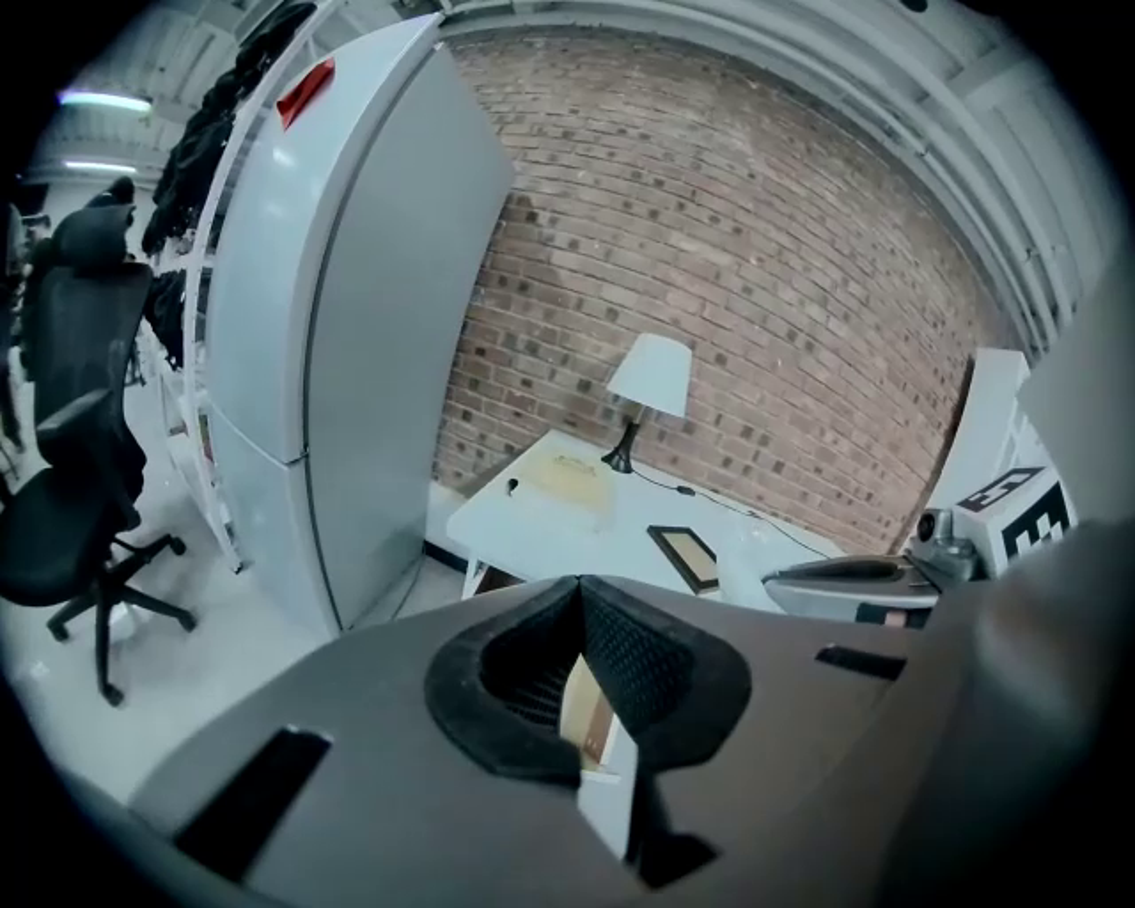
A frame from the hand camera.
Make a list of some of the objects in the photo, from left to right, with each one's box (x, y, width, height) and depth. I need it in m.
1. yellow paper sheet: [520, 450, 92, 66]; 0.470 m
2. white table lamp: [601, 333, 91, 141]; 0.601 m
3. small black object: [601, 420, 37, 54]; 0.731 m
4. small black object: [647, 525, 71, 69]; 0.360 m

